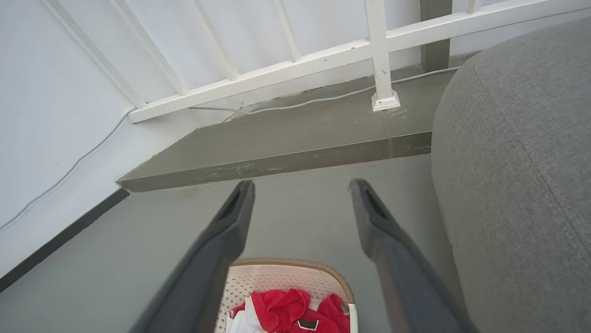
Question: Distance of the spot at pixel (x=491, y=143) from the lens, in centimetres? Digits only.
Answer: 23.0

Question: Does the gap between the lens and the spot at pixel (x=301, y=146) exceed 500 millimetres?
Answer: yes

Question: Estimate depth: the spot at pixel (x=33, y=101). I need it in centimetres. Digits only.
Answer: 67.7

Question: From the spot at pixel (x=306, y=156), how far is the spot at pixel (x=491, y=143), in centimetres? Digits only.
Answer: 47.3

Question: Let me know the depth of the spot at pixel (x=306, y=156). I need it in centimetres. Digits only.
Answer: 67.7

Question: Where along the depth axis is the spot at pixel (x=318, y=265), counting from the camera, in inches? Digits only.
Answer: 14.6

